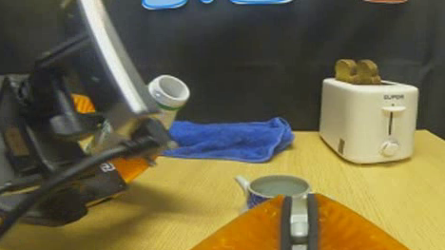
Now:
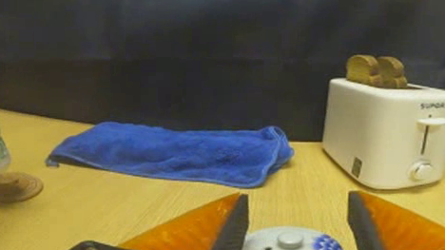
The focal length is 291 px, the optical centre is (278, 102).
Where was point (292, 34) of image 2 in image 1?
[291, 44]
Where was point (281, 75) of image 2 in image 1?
[284, 77]
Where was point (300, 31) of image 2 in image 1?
[297, 41]
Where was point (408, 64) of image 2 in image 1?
[388, 64]
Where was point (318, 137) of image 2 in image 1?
[316, 126]
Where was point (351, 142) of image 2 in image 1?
[337, 127]
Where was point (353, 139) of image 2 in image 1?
[338, 125]
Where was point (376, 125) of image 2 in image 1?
[352, 113]
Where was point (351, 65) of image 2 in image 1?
[338, 67]
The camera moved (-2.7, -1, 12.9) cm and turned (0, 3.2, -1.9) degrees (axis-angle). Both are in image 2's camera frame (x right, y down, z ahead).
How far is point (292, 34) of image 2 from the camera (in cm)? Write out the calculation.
Match in image 1: (291, 44)
Lens distortion: too large to triangulate
Estimated depth ≈ 49.5 cm
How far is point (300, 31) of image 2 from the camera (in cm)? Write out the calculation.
Match in image 1: (297, 41)
Lens distortion: too large to triangulate
Estimated depth ≈ 49.5 cm
